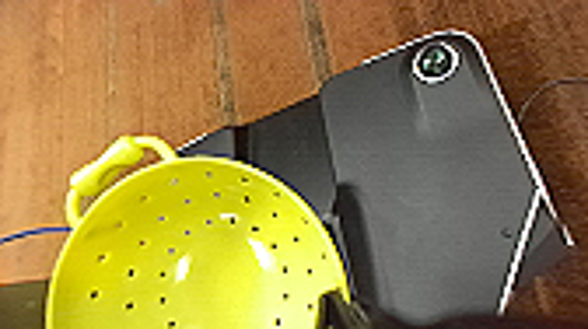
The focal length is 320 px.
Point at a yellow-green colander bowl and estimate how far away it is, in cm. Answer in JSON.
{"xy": [194, 257], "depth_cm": 16.5}
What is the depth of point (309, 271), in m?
0.161
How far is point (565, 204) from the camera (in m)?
0.586
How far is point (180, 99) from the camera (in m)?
1.067
